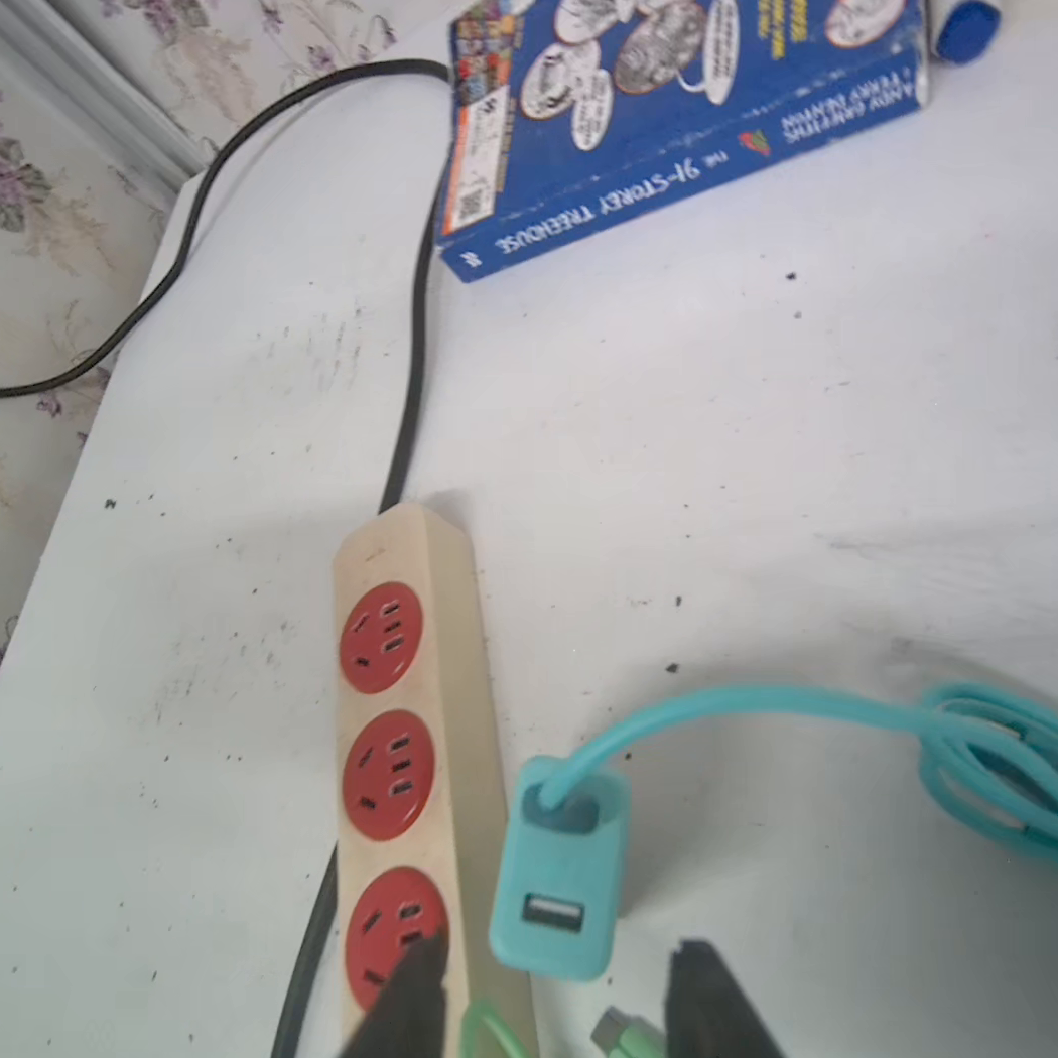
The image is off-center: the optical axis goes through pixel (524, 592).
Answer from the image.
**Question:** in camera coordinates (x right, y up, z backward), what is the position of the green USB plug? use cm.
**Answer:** (2.2, -10.7, -17.4)

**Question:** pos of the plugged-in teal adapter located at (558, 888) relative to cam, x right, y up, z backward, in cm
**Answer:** (0.4, -5.9, -14.3)

